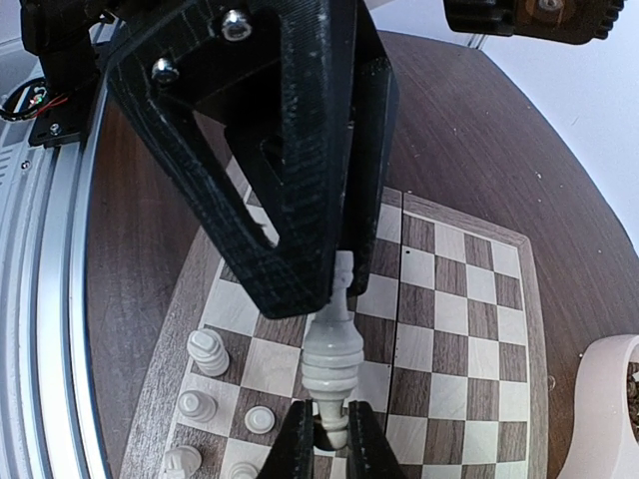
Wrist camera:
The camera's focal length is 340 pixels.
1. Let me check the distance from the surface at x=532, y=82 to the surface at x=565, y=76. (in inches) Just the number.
3.2
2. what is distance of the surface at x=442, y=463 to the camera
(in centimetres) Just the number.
17.0
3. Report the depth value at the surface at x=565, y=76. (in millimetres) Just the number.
484
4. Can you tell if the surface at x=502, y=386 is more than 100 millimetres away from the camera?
yes
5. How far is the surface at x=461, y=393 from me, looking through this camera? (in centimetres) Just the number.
19.8
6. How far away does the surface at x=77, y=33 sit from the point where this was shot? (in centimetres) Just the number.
23.4
